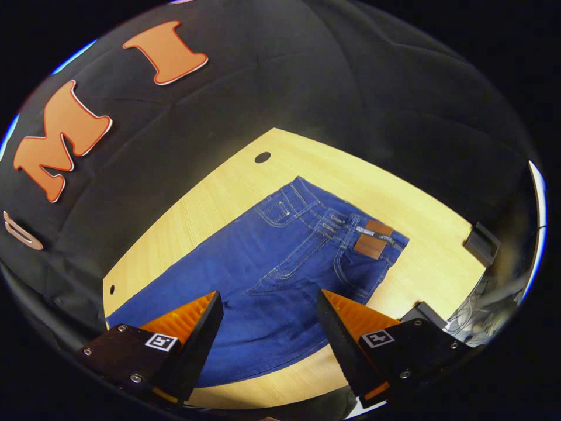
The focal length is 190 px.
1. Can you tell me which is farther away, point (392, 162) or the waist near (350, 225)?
My answer is point (392, 162).
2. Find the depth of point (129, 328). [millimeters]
About 52mm.
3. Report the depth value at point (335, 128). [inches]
About 26.8in from the camera.
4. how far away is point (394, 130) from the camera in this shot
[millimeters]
Somewhere near 580mm.
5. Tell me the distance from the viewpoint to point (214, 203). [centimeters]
Looks like 51.8cm.
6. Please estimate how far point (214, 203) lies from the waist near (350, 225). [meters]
It comes to 0.383m.
